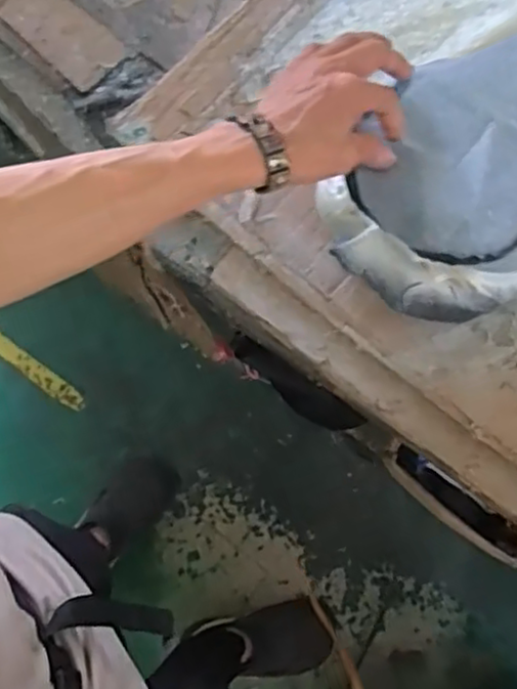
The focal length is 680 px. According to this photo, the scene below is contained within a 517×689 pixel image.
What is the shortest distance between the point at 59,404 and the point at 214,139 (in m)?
1.131

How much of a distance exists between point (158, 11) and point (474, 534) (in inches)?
35.75

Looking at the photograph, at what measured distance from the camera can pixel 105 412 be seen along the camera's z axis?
4.888 ft

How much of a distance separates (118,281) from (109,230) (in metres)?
1.103

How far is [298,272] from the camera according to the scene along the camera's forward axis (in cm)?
70.8

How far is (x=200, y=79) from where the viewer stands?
0.760m

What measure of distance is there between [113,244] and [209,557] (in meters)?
1.074

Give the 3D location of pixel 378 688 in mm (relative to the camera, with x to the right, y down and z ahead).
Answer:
(230, 642, 1314)

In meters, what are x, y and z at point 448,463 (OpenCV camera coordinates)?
(0.192, 0.116, 0.681)

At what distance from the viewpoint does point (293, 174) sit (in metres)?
0.485

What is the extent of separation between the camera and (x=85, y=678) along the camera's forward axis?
0.486 m

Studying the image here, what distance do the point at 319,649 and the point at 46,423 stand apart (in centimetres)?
71.5

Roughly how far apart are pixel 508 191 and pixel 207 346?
1028mm

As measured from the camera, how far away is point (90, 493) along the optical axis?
4.602ft

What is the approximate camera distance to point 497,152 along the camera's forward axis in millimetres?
544

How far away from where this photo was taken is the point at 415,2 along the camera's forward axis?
2.446 feet

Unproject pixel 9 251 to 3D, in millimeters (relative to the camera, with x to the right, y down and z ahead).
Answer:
(-137, -53, 388)

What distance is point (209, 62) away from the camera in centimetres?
76.1
